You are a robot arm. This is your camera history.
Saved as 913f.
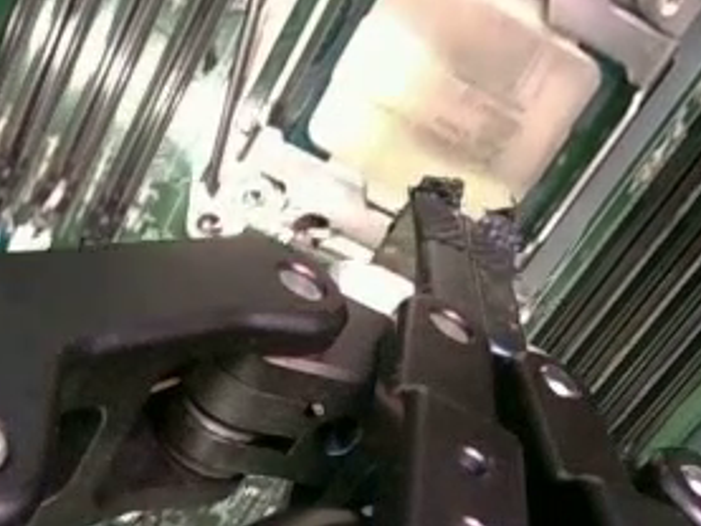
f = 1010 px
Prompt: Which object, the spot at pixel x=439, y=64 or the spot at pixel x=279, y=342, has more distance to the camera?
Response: the spot at pixel x=439, y=64

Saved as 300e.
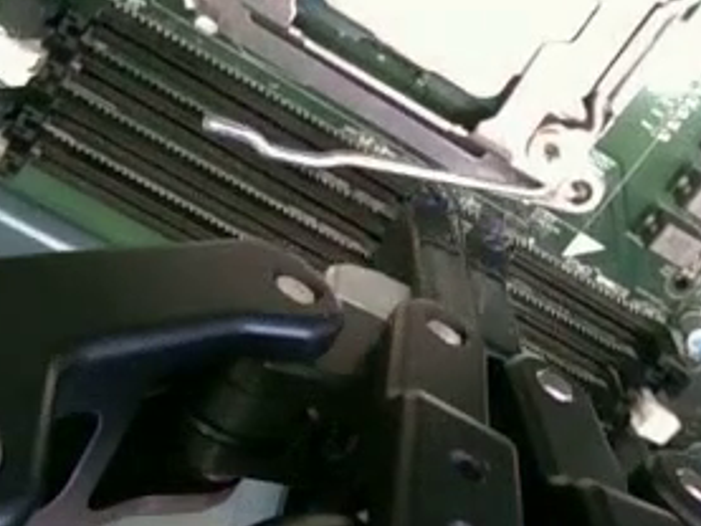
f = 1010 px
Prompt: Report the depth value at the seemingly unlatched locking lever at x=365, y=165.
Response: about 0.200 m

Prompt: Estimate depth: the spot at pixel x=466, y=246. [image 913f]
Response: about 0.154 m

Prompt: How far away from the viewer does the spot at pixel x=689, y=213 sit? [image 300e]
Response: about 0.198 m

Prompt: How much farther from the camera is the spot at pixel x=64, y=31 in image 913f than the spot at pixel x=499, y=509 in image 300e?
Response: 0.097 m

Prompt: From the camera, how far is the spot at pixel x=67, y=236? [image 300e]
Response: about 0.209 m

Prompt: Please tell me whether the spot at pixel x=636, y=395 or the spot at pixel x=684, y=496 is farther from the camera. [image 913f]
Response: the spot at pixel x=636, y=395

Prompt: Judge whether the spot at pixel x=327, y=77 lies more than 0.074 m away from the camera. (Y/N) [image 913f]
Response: Y

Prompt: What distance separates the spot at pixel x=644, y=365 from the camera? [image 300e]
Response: about 0.215 m

